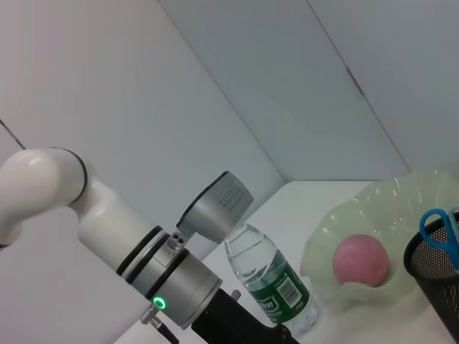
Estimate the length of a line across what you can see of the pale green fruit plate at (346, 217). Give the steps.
Real span: about 21.0 cm
Edge pixels: (332, 304), (428, 170)
Apparent span = sqrt((428 - 332)^2 + (304 - 170)^2) = 165 px
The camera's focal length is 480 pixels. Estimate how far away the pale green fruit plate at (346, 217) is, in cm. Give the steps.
Depth = focal length * real span / apparent span = 480 * 21.0 / 165 = 61.1 cm
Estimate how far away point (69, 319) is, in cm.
87.3
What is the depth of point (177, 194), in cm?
97.4
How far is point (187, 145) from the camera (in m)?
0.988
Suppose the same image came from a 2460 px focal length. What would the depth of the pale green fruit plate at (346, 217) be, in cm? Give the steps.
Depth = focal length * real span / apparent span = 2460 * 21.0 / 165 = 313.1 cm
